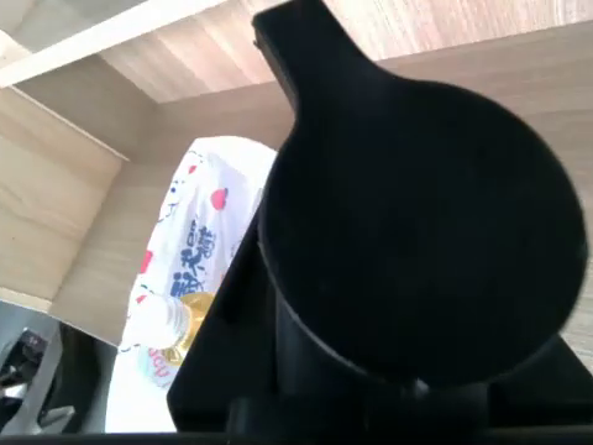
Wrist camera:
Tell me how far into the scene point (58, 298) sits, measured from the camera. Looks like 29.5 in.
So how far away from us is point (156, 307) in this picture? Its depth is about 12.3 in.
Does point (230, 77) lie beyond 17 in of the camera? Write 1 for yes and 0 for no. 1
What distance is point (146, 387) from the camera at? Roughly 15.9 in from the viewpoint.
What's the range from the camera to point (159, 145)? I'd say 32.4 in.
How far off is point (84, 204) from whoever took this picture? Approximately 31.6 in.
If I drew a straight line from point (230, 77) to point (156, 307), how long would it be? Around 20.2 in, point to point.
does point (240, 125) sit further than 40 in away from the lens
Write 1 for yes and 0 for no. 0
